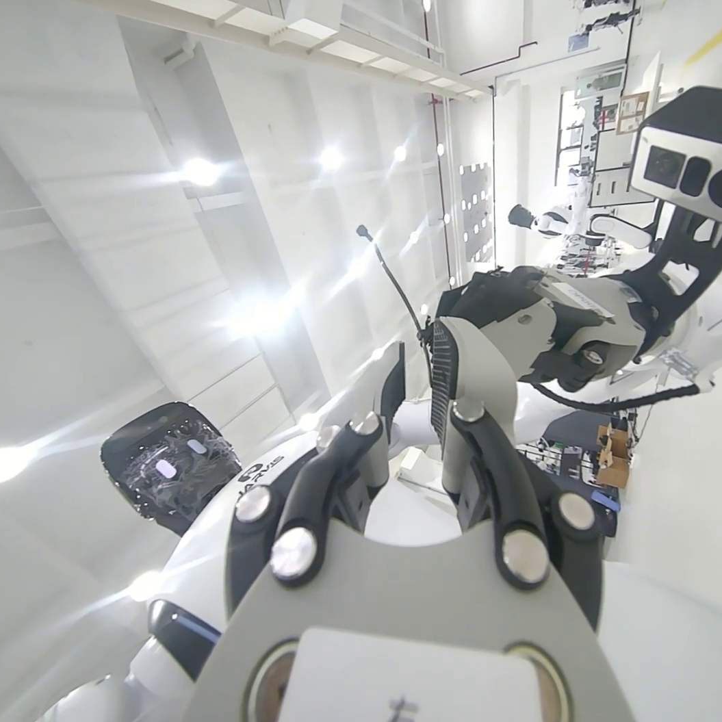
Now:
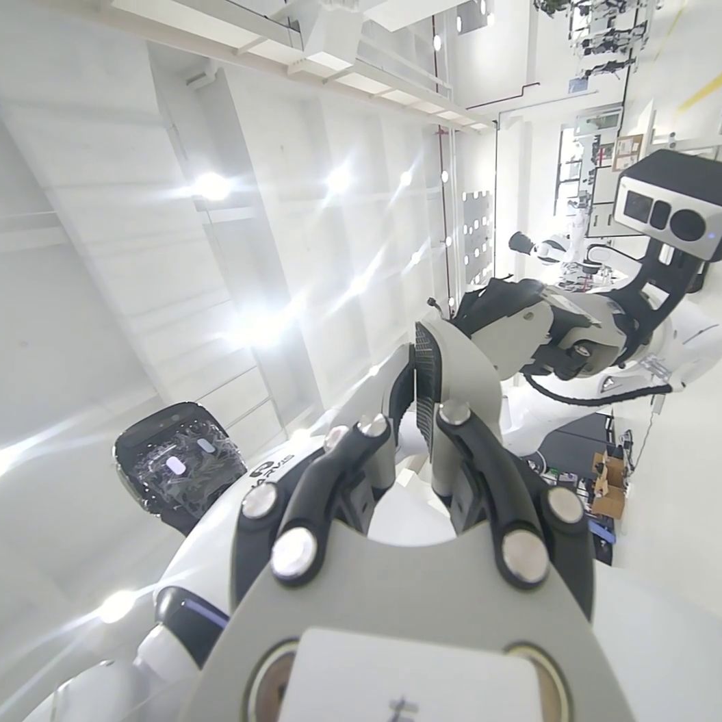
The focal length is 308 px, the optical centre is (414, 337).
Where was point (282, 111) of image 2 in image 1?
[267, 87]
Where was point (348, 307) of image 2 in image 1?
[348, 291]
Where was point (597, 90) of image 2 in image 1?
[599, 47]
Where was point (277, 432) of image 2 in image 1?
[285, 418]
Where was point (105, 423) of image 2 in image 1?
[113, 419]
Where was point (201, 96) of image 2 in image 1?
[181, 74]
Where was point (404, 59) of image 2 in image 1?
[393, 21]
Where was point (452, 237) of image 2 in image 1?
[450, 214]
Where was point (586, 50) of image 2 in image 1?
[587, 2]
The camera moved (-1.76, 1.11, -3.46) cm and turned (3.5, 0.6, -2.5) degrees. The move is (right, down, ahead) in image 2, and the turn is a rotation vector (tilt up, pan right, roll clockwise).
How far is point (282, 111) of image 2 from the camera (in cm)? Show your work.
In image 1: (267, 87)
Lens distortion: small
Corrected for the turn = (267, 87) rotated by (-3.5, -0.6, 2.5) degrees = (280, 110)
Disparity in x = 280 - 282 = -2 px, too small to triangulate
Estimated depth ≈ 442.0 cm
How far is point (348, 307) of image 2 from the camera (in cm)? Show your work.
In image 1: (348, 291)
Lens distortion: small
Corrected for the turn = (348, 291) rotated by (-3.5, -0.6, 2.5) degrees = (347, 307)
Disparity in x = 347 - 348 = -1 px, too small to triangulate
Estimated depth ≈ 575.2 cm
